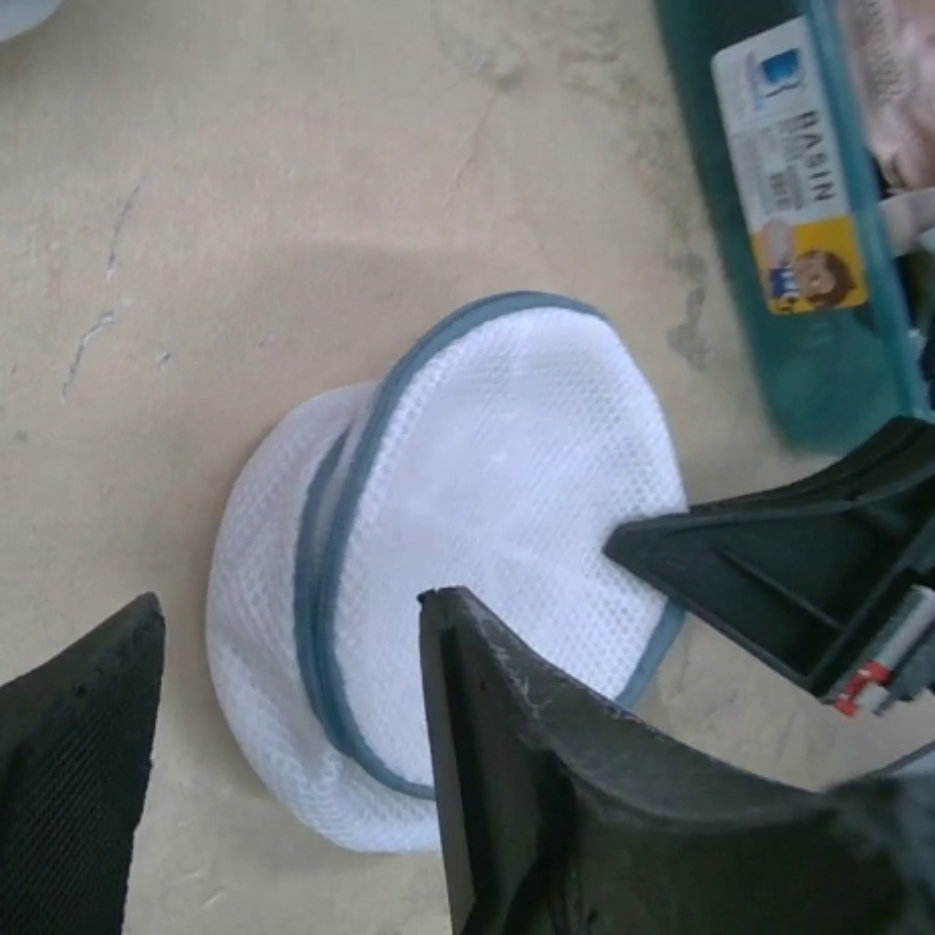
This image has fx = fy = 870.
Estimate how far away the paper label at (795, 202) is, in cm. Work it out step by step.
Physical size ≈ 12.3 cm
Endpoints: (758, 36), (819, 309)
Size in the image = √((819 − 758)² + (309 − 36)²) = 280 px
Distance from the camera = focal length × physical size ÷ size in the image = 870 × 12.3 ÷ 280 = 38.2 cm
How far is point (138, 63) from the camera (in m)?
0.263
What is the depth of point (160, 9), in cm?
26.8
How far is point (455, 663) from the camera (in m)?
0.130
